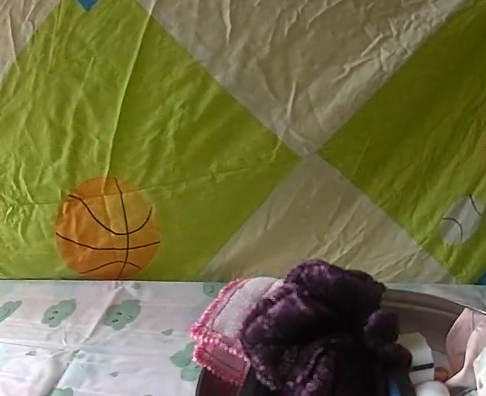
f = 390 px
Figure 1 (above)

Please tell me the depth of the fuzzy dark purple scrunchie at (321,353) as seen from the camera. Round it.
Roughly 0.10m
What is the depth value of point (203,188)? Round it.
Roughly 0.46m
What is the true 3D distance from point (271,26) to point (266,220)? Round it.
Roughly 0.23m
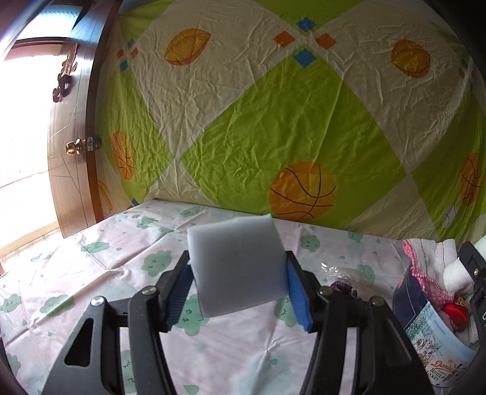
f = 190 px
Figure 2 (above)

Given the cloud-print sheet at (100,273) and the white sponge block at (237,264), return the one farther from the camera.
The cloud-print sheet
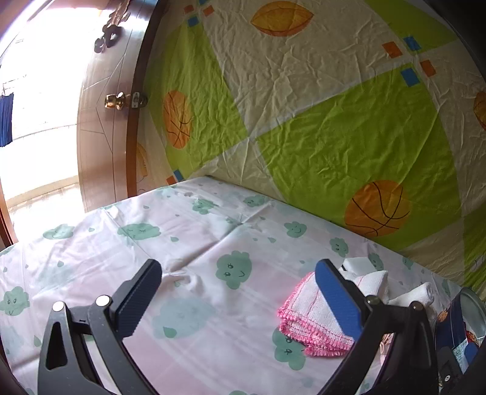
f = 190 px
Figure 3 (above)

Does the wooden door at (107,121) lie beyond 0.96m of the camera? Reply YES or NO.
NO
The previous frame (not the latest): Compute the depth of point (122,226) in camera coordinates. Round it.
Roughly 0.38m
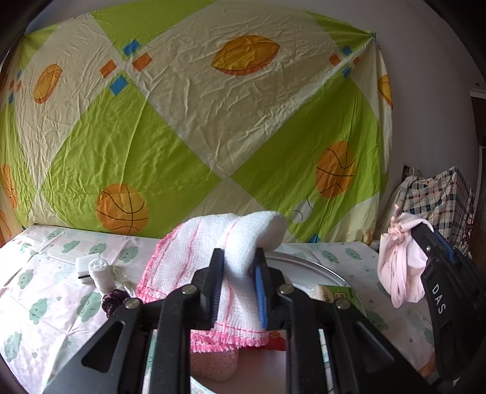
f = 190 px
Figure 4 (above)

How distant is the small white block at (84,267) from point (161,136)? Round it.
Roughly 0.31m
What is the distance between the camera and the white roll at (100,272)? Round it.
Roughly 0.20m
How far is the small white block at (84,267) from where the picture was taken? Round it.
Roughly 0.25m
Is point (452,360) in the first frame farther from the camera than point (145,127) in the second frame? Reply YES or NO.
NO
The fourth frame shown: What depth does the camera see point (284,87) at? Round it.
Roughly 0.35m
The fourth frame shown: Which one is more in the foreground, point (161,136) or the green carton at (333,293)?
The green carton at (333,293)
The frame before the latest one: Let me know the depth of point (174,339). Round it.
Roughly 0.13m
